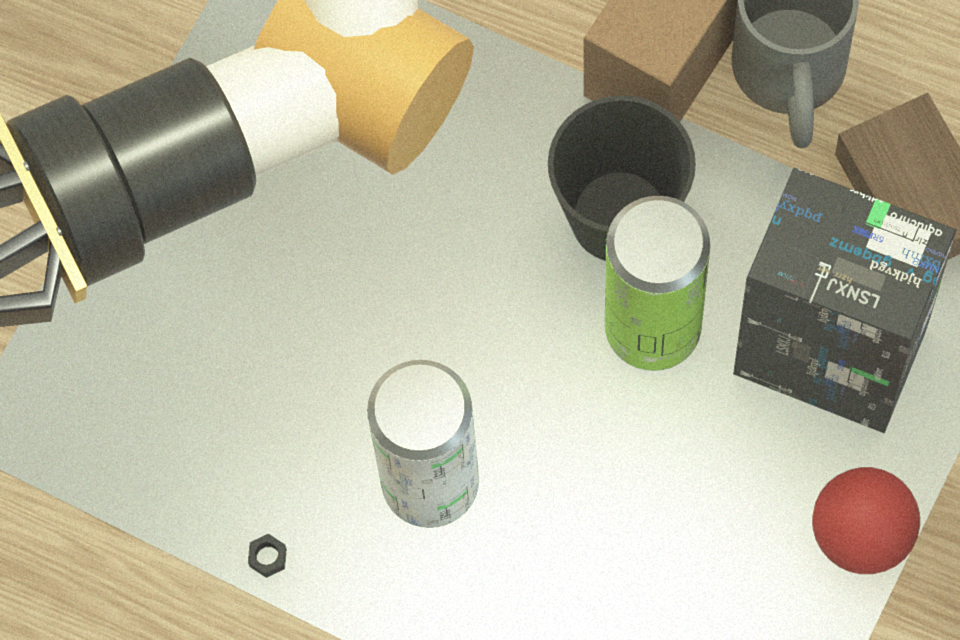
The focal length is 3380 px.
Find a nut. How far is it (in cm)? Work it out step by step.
Location: (259, 546)
Opposite edges: (248, 564), (285, 547)
Size in the image = √((285 - 248)² + (564 - 547)²) = 41 px
Actual size ≈ 2.2 cm
Depth = focal length · actual size / size in the image = 3380 · 2.2 / 41 = 181.4 cm
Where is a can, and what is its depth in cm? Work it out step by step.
Location: (655, 282)
Opposite edges: (605, 278), (705, 288)
Size in the image = √((705 - 605)² + (288 - 278)²) = 100 px
Actual size ≈ 5.2 cm
Depth = focal length · actual size / size in the image = 3380 · 5.2 / 100 = 175.8 cm
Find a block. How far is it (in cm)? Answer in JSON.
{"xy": [907, 162], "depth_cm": 184.1}
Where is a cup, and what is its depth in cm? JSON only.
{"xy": [616, 163], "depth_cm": 186.3}
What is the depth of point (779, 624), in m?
1.790
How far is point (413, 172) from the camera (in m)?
1.880
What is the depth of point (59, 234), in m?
1.515
